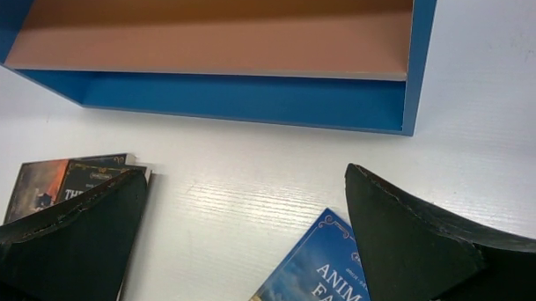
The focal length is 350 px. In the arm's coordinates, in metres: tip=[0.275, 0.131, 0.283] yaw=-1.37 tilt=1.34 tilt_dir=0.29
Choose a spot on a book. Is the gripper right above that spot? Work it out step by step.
Book: pixel (313, 297)
Spot straight below the gripper: (336, 243)
Offset right in the picture ≈ -0.027 m
Offset up in the picture ≈ -0.050 m
Picture right, in the arm's axes = (cos(yaw), sin(yaw)) = (cos(-1.37), sin(-1.37)) = (0.199, -0.980)
Picture up, in the arm's axes = (-sin(yaw), cos(yaw)) = (0.980, 0.199)
Move = offset right * picture right + offset up * picture up = -0.027 * (0.199, -0.980) + (-0.050) * (0.980, 0.199) = (-0.054, 0.017) m
New position = tip + move = (0.275, 0.131) + (-0.054, 0.017) = (0.221, 0.148) m
Length of the move = sqrt((-0.054)^2 + 0.017^2) = 0.057 m
Lined up (within 0.02 m)? 0.057 >= 0.02, so no
